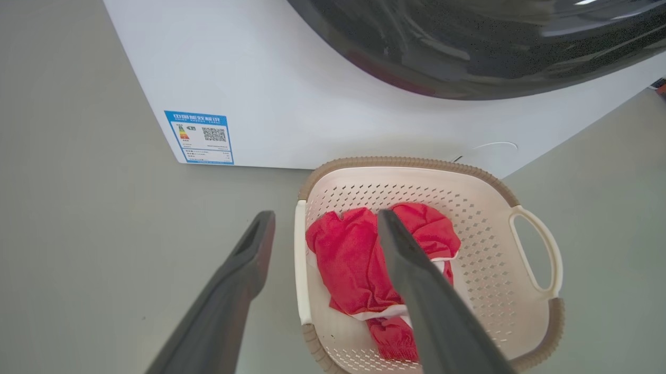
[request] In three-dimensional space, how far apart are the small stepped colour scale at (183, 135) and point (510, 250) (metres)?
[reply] Roughly 0.485 m in a straight line.
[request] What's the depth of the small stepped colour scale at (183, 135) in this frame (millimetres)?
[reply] The small stepped colour scale at (183, 135) sits about 355 mm away.
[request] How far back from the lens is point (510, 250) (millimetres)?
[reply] Approximately 362 mm.
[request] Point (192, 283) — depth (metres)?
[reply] 0.348 m.
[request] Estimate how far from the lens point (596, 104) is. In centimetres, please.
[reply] Looks like 36.3 cm.
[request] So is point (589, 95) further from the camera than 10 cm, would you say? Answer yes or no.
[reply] yes
